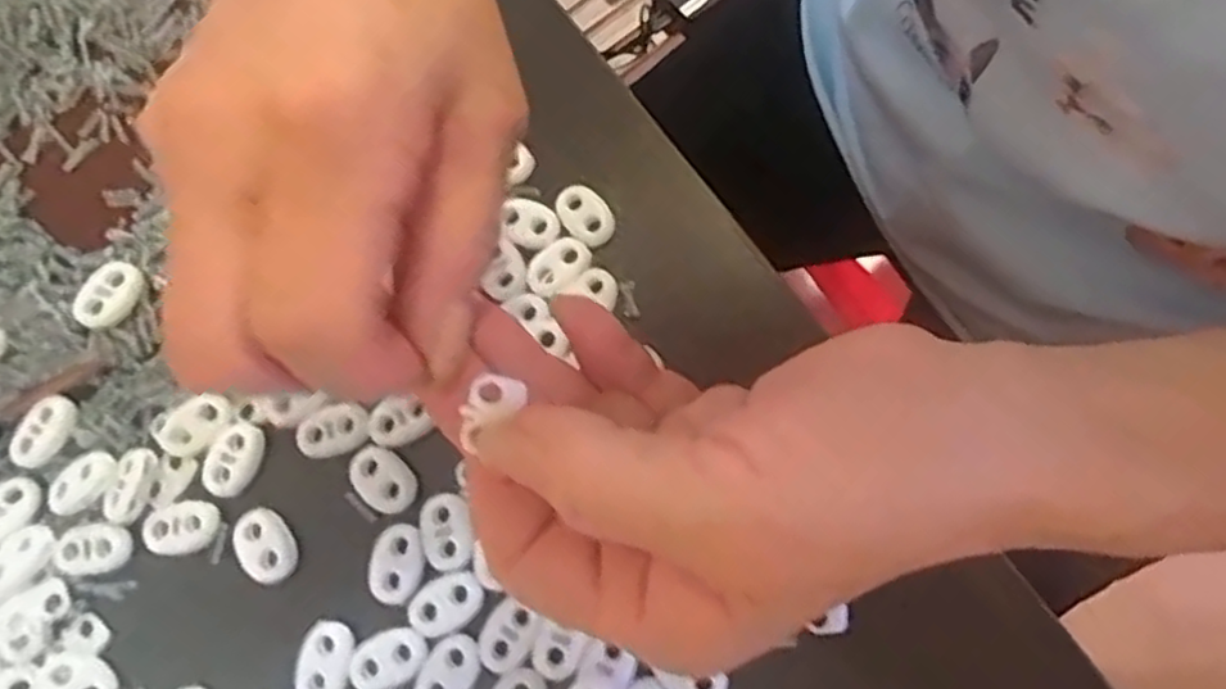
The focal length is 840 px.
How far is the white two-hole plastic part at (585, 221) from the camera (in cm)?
28.1
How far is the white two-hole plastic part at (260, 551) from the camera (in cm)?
25.9
